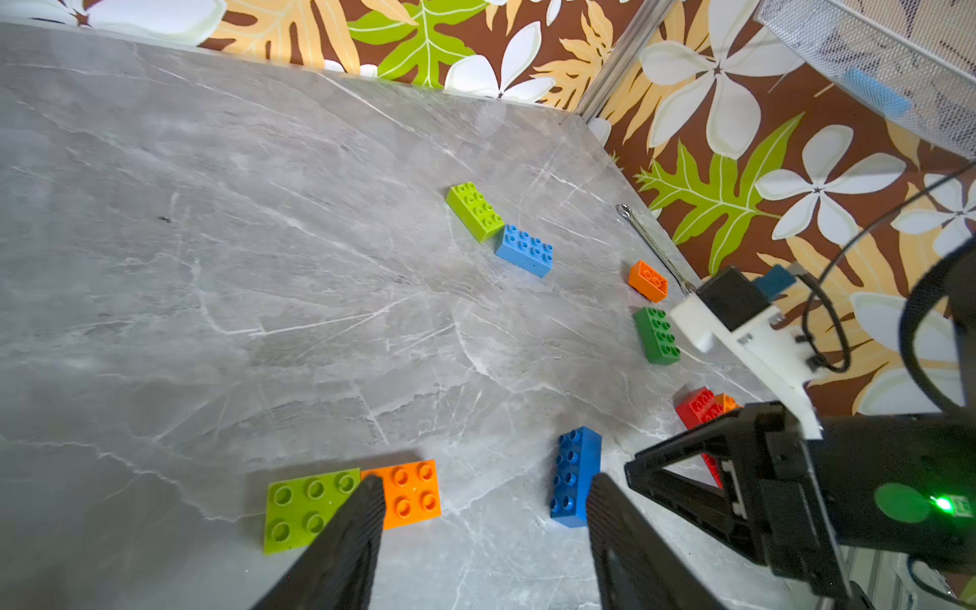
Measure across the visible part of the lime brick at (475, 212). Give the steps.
True size ≈ 6.6 cm
Edges: (455, 186), (493, 235)
Apparent size = sqrt((493 - 455)^2 + (235 - 186)^2) = 62 px
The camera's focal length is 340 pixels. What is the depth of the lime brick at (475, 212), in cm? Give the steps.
Depth = focal length * true size / apparent size = 340 * 6.6 / 62 = 36.2 cm
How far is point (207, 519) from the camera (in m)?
0.18
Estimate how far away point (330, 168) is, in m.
0.34
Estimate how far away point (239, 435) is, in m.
0.21
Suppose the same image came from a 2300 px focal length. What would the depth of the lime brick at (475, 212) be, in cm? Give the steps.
Depth = focal length * true size / apparent size = 2300 * 6.6 / 62 = 244.8 cm
